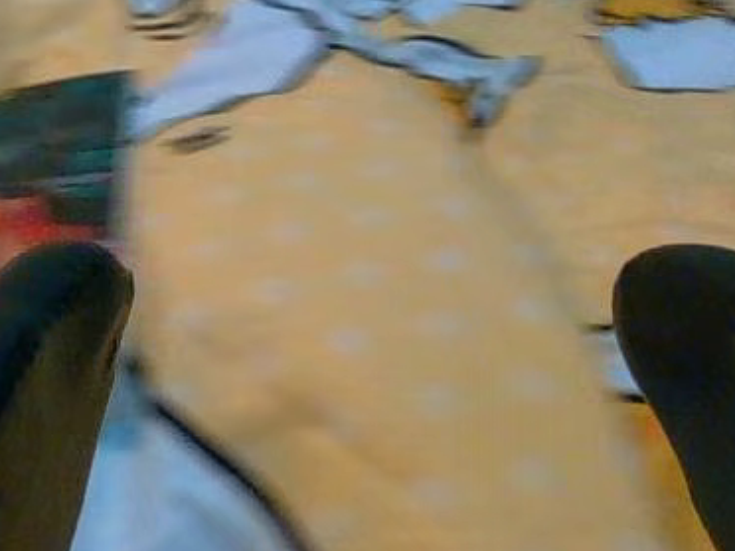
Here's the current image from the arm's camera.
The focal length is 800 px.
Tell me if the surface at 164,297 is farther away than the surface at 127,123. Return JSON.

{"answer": false}

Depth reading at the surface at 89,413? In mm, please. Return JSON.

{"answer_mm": 88}

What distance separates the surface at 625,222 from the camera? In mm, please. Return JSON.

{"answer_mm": 351}

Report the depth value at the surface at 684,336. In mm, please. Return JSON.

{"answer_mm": 94}

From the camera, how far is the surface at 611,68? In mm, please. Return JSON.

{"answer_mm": 473}

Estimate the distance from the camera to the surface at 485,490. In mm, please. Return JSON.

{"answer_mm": 219}

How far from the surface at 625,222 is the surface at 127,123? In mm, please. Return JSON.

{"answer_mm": 218}

